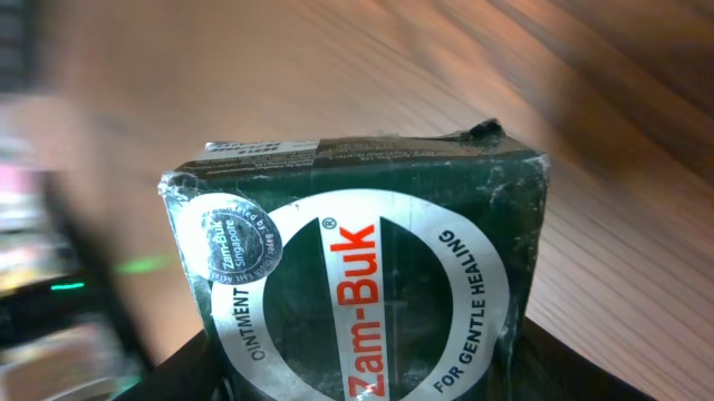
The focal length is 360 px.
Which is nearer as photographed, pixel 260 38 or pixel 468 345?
pixel 468 345

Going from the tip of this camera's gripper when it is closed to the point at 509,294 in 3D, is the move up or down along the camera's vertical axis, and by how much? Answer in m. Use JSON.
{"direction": "up", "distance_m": 0.018}

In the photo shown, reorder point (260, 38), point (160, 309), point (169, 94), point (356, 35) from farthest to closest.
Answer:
point (160, 309)
point (169, 94)
point (260, 38)
point (356, 35)

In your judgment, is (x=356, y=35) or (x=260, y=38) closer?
(x=356, y=35)

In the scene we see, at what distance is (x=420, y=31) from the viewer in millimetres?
157

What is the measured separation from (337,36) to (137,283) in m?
0.327

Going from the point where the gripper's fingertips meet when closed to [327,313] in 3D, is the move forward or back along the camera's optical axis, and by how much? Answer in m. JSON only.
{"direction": "back", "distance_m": 0.029}

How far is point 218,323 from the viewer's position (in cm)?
6.6

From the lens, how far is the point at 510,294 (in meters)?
0.064

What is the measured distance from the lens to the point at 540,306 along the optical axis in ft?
0.475

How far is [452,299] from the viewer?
6.4 centimetres

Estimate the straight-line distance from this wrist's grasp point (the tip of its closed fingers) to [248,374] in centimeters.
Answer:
3.2

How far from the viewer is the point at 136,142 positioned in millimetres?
321

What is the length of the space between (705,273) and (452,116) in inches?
3.93

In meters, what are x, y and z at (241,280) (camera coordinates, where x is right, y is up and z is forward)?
(-0.020, -0.014, 0.063)

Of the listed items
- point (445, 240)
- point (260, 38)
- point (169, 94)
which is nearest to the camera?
point (445, 240)

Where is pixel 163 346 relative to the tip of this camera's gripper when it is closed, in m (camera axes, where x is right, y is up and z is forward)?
(-0.188, -0.112, 0.261)

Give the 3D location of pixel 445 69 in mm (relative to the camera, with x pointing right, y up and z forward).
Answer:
(39, 55, 153)

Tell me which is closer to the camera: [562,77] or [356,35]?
[562,77]

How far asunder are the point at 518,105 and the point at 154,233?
316mm

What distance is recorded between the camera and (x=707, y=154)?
0.110 meters

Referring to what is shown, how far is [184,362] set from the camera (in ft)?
0.218

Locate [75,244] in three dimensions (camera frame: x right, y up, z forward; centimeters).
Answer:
(-35.6, -5.9, 45.8)

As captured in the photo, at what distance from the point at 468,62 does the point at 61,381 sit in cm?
48.5

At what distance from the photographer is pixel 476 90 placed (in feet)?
0.481

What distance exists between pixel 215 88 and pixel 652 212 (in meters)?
0.243

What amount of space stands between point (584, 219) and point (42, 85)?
576mm
